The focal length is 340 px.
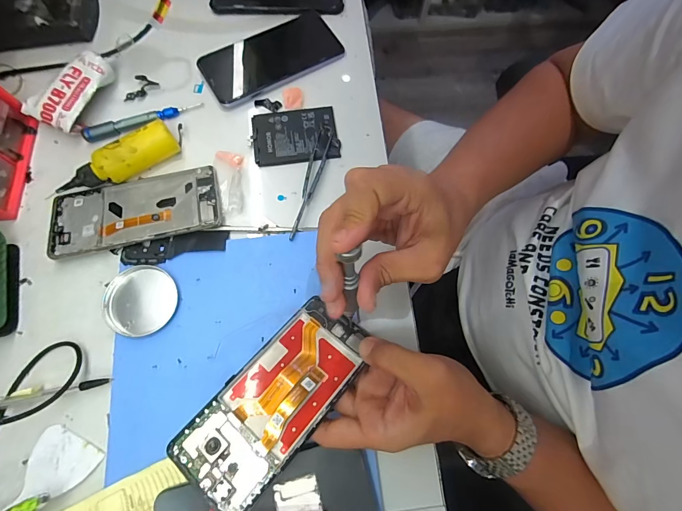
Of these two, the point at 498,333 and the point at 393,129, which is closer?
the point at 498,333

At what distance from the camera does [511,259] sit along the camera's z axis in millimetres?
363

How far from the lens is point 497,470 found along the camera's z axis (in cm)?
27.5

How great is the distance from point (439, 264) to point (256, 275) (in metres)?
0.175

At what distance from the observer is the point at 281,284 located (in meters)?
0.329

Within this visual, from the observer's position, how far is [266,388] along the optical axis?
0.900 feet

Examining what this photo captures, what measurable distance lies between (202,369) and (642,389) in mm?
327

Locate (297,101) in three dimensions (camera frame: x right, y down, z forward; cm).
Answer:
(-5.0, -17.5, 39.4)

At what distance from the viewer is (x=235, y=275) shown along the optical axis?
13.08 inches

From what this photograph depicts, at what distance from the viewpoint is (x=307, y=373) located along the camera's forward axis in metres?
0.280

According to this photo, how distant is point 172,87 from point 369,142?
242mm

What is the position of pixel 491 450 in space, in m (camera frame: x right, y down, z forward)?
(0.117, 0.151, 0.268)

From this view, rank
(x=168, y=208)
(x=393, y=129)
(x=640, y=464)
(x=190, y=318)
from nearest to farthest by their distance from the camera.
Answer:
(x=640, y=464)
(x=190, y=318)
(x=168, y=208)
(x=393, y=129)

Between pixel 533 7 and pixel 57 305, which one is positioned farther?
pixel 533 7

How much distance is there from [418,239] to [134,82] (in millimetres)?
383

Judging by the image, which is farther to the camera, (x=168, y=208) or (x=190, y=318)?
(x=168, y=208)

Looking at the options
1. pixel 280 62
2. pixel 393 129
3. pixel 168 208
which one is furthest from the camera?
pixel 393 129

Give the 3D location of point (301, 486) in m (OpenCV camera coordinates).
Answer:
(-0.031, 0.181, 0.270)

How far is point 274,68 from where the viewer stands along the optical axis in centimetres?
43.0

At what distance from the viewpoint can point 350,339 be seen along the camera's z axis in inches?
11.51

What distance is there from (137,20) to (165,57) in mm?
82

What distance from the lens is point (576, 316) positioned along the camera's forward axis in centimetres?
30.2

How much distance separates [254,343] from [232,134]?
23.3 centimetres
